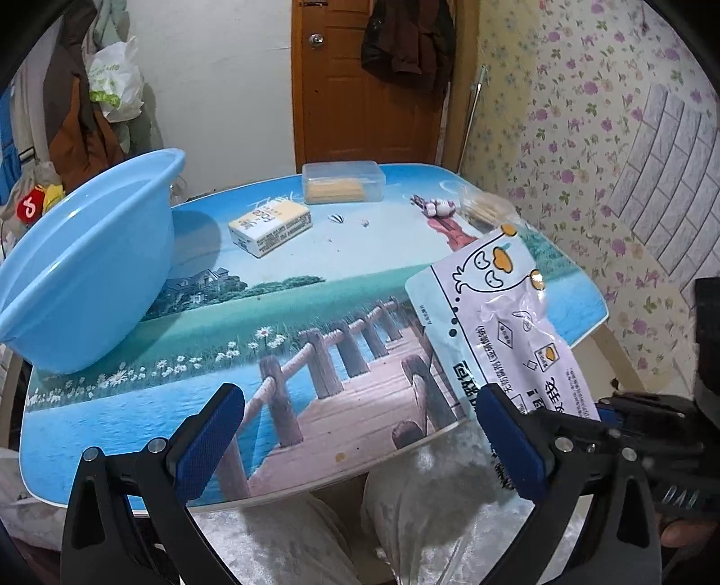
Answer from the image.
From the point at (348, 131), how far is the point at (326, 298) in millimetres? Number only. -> 1507
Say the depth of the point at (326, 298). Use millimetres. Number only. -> 190
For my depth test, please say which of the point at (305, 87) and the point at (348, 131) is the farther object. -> point at (348, 131)
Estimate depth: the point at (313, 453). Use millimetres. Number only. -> 118
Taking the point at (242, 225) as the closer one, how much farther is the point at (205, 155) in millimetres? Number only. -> 961
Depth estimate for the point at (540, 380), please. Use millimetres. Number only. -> 110
